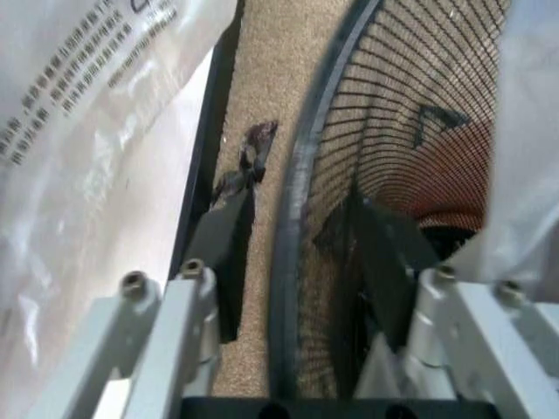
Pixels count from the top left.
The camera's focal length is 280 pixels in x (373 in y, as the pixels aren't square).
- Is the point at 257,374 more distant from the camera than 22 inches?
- No
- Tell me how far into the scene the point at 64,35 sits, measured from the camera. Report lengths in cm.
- 12.0 centimetres
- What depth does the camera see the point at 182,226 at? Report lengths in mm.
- 318 millimetres
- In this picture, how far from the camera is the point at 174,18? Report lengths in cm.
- 15.4 centimetres
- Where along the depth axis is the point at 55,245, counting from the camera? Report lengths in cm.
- 13.1 centimetres
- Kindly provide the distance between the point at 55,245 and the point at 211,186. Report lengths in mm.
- 255 millimetres
